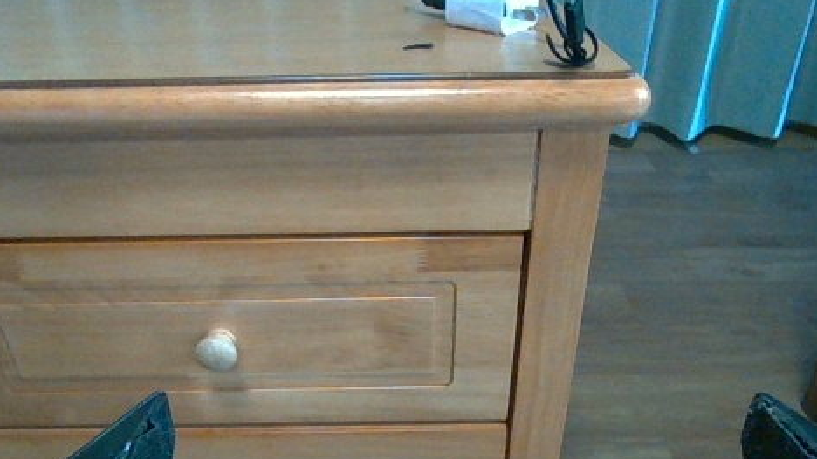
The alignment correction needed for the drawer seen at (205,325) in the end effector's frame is 12.3 centimeters left and 18.6 centimeters down.
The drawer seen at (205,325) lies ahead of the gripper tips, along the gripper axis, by 27.8 centimeters.
